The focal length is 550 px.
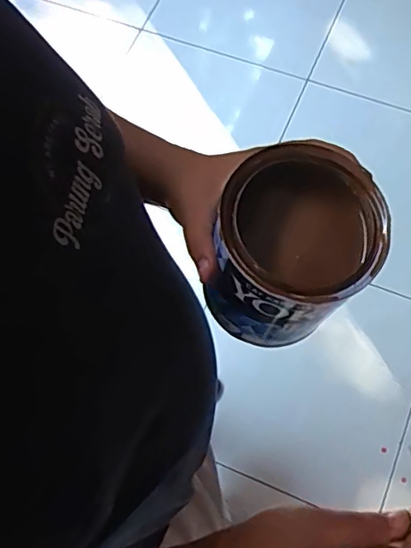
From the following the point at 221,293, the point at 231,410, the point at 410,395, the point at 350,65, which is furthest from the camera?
the point at 350,65

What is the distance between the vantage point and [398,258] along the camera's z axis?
1.56 m

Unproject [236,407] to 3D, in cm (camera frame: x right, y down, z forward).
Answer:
(9.2, 40.1, 162.6)

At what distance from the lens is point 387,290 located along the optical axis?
1522 mm

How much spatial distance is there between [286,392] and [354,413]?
0.671 ft

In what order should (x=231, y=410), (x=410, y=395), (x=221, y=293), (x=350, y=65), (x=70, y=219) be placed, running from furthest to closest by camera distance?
(x=350, y=65) > (x=231, y=410) > (x=410, y=395) > (x=221, y=293) > (x=70, y=219)

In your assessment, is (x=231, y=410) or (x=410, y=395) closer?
(x=410, y=395)

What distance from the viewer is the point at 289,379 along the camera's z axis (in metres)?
1.61

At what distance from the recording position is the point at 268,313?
34.3 centimetres

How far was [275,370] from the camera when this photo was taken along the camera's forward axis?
162.9cm

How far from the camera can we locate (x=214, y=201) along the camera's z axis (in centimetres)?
36.1

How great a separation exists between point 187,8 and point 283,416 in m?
1.41

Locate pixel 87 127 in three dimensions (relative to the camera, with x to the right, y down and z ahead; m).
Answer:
(-0.066, -0.082, 0.309)

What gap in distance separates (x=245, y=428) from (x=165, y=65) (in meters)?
1.23

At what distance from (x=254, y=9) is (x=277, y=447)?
1.44 meters

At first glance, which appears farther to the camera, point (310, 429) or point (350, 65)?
point (350, 65)

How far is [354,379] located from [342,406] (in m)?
0.09

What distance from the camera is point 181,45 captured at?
6.153ft

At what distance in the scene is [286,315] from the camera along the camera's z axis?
1.110 feet

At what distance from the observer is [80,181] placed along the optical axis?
297mm

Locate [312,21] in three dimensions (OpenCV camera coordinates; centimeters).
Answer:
(37.4, -87.9, 191.3)

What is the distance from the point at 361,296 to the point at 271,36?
0.95 m
